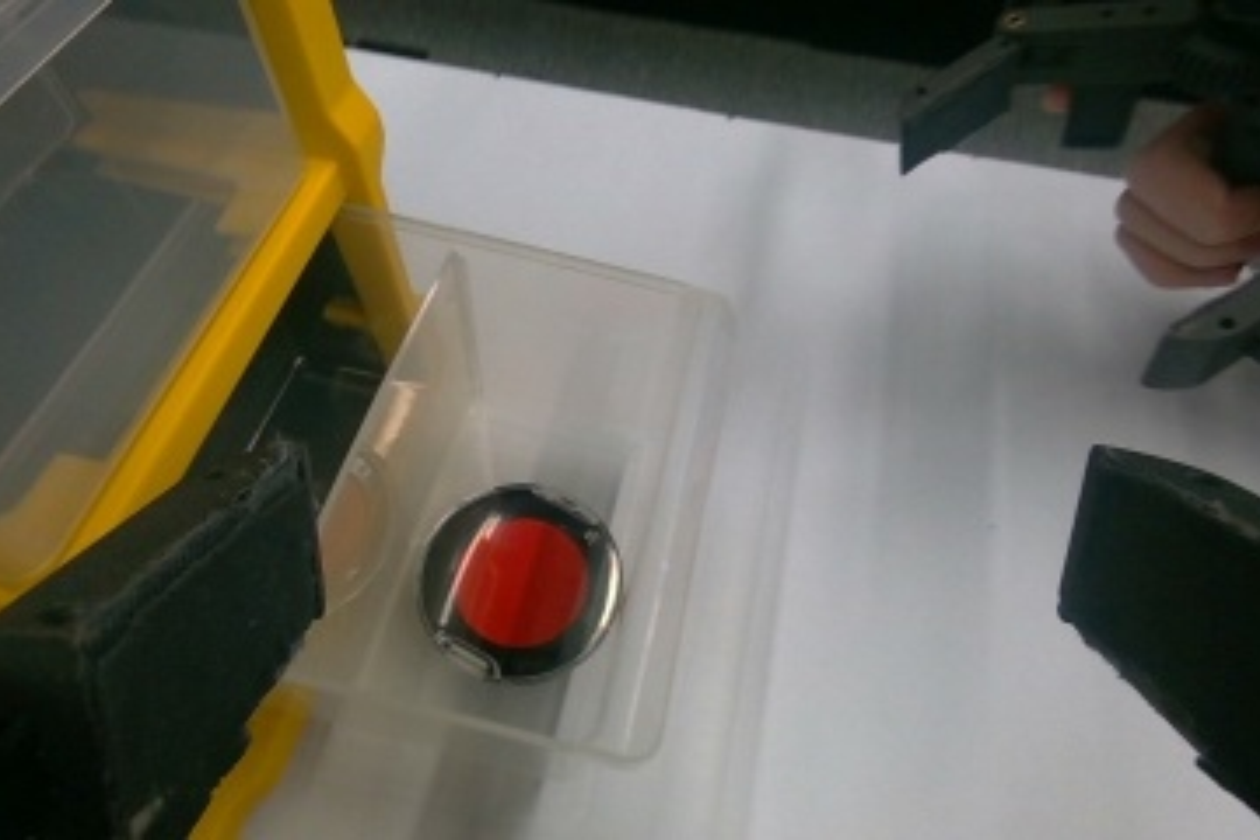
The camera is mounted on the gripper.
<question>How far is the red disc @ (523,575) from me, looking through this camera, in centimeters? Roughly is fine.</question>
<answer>23 centimeters</answer>
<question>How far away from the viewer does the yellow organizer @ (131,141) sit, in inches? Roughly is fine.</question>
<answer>5 inches</answer>
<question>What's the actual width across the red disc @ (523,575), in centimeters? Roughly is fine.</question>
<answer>4 centimeters</answer>
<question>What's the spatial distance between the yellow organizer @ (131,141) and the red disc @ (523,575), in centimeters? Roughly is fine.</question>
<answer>15 centimeters</answer>
